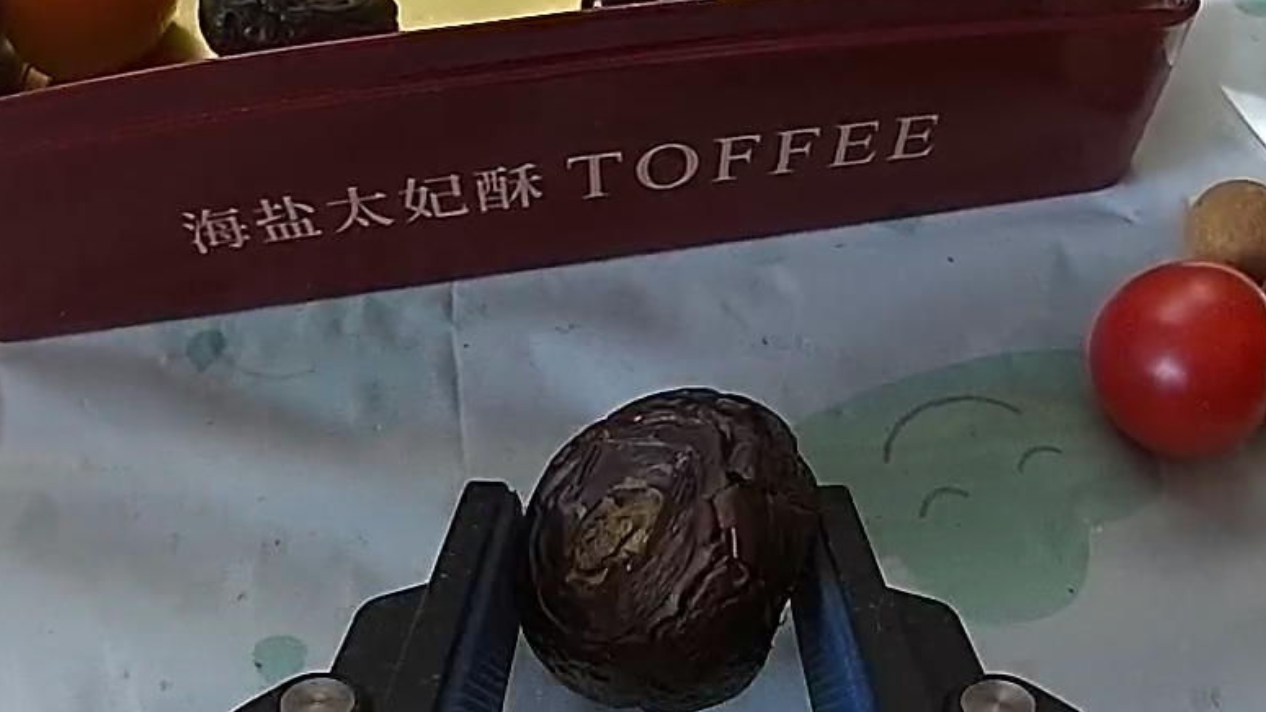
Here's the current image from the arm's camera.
The span of the dark wrinkled fruit at column 668, row 526 from edge to edge is 0.030 m.
The red tomato at column 1186, row 342 lies at a distance from the dark wrinkled fruit at column 668, row 526 of about 0.084 m.
The nearer to the camera, of the red tomato at column 1186, row 342 and the dark wrinkled fruit at column 668, row 526, is the dark wrinkled fruit.
